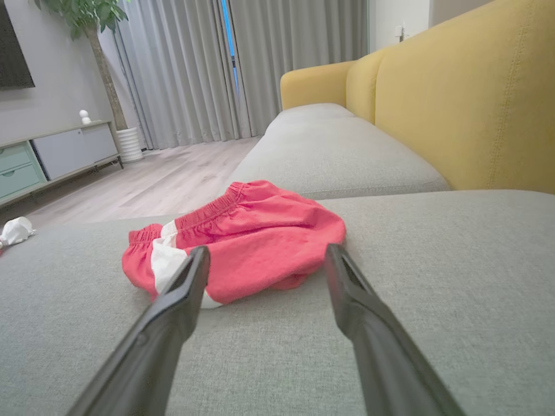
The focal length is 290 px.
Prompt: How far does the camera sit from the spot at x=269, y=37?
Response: That's 3.40 meters.

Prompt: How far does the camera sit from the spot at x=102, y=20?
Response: That's 2.76 meters.

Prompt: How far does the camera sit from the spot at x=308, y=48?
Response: That's 3.40 meters.

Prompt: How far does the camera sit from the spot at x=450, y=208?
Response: That's 0.40 meters.

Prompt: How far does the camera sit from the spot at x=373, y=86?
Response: That's 1.58 meters.

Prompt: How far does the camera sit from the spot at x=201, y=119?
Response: That's 3.79 meters.

